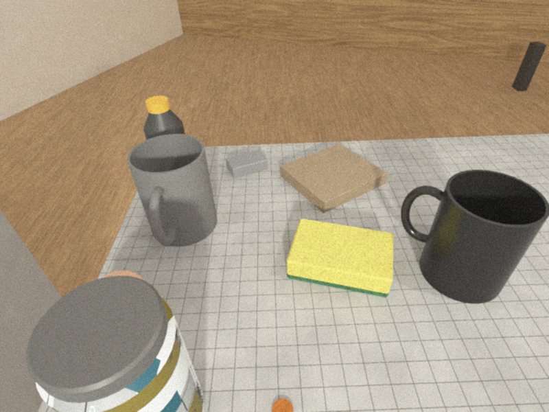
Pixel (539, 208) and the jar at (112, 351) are 37 centimetres apart.
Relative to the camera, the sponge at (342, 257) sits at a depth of 38 centimetres.
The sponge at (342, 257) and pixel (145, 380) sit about 24 centimetres from each other.
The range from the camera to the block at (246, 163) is 55 centimetres.
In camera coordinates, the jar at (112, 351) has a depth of 19 centimetres.
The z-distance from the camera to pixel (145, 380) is 20 centimetres.
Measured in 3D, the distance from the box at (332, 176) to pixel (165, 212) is 24 centimetres.
